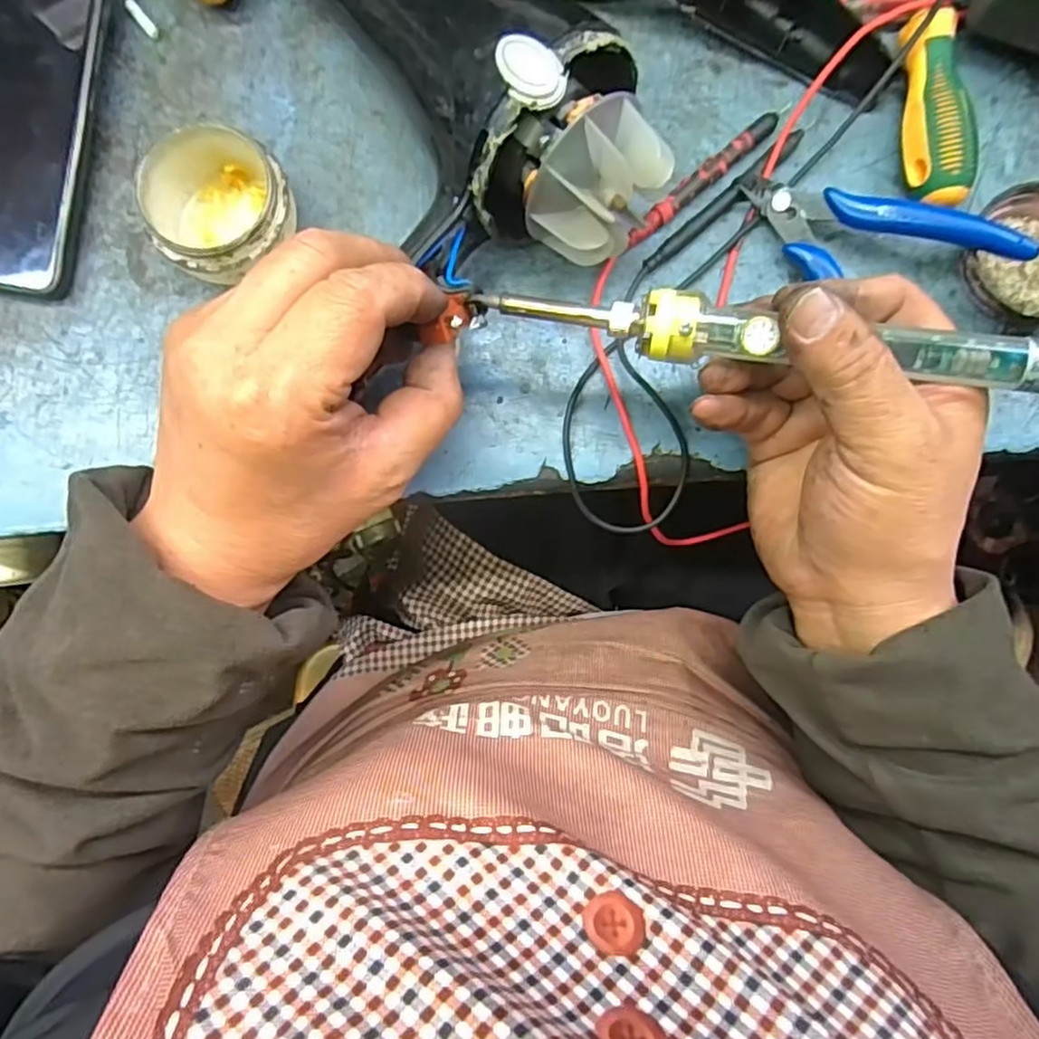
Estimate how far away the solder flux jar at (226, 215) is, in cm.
30.2
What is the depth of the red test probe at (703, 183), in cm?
31.8
